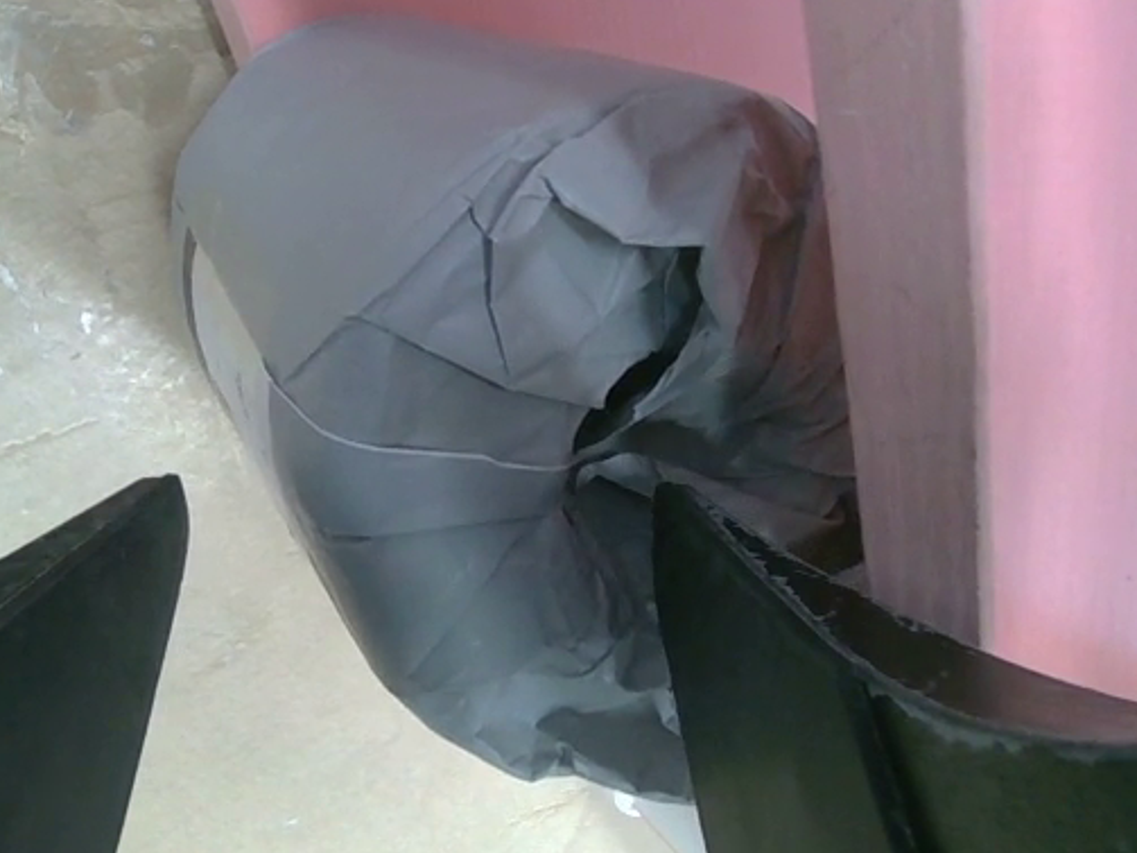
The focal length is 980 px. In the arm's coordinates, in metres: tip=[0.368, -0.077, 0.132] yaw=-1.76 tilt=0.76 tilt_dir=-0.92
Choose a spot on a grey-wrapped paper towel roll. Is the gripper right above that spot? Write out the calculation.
Grey-wrapped paper towel roll: pixel (502, 225)
Spot straight below the gripper: (416, 498)
Offset right in the picture: about -0.004 m
Offset up in the picture: about 0.047 m
Picture right, in the arm's axes = (cos(yaw), sin(yaw)) = (cos(-1.76), sin(-1.76)) = (-0.188, -0.982)
Picture up, in the arm's axes = (-sin(yaw), cos(yaw)) = (0.982, -0.188)
Move = offset right * picture right + offset up * picture up = -0.004 * (-0.188, -0.982) + 0.047 * (0.982, -0.188) = (0.047, -0.005) m
New position = tip + move = (0.368, -0.077) + (0.047, -0.005) = (0.415, -0.082) m
Distance to move = sqrt(0.047^2 + (-0.005)^2) = 0.047 m
Lined up (within 0.02 m)? 0.047 >= 0.02, so no
